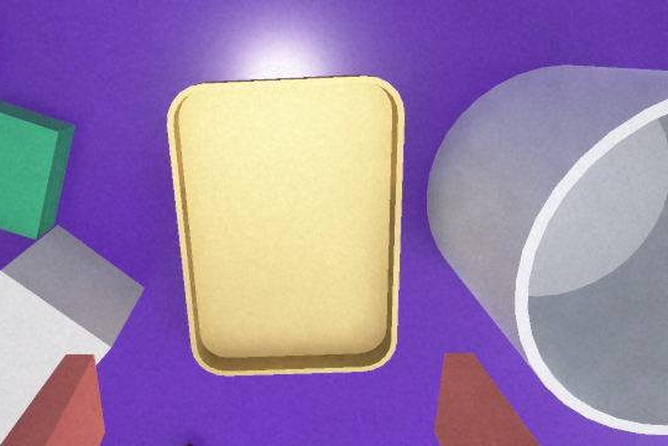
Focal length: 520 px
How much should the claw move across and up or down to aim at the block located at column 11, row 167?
left 0.089 m / up 0.035 m
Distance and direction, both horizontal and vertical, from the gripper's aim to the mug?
right 0.120 m / up 0.004 m
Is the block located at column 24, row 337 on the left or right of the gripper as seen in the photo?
left
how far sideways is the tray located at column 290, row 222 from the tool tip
right 0.008 m
